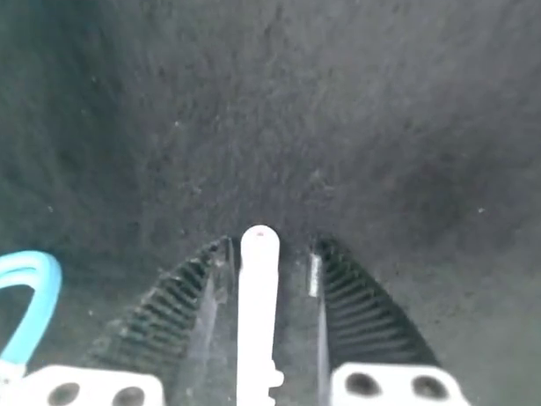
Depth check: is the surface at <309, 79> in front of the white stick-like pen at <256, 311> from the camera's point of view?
yes
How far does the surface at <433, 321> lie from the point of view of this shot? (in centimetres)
14.3 centimetres
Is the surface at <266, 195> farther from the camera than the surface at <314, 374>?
no
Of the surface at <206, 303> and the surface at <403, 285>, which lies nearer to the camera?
the surface at <206, 303>
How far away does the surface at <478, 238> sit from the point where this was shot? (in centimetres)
12.5 centimetres
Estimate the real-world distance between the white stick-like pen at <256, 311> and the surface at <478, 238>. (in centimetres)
7.3 centimetres
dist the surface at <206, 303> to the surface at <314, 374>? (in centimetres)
6.8 centimetres
